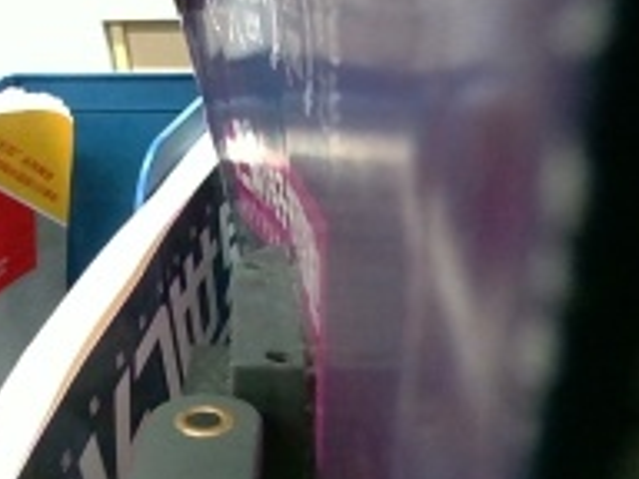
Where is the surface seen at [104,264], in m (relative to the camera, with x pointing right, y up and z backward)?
(-0.044, -0.005, -0.146)

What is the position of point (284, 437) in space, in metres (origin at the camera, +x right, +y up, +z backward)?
(-0.004, -0.024, -0.088)

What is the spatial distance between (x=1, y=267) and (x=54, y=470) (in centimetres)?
15.6

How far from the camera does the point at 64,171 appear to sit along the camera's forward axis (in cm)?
23.1

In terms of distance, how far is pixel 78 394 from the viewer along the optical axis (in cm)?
10.2

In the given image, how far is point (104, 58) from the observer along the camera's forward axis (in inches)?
55.42

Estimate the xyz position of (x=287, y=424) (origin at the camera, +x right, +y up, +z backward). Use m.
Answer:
(-0.004, -0.023, -0.088)

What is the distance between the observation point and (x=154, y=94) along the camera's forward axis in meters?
0.25

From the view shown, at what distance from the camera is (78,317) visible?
12.1 centimetres

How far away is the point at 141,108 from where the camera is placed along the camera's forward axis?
0.820 ft

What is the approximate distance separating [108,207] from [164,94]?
49 millimetres

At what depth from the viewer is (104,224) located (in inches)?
10.50

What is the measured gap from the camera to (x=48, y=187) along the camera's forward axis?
231 mm

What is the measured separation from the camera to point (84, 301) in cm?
13.2
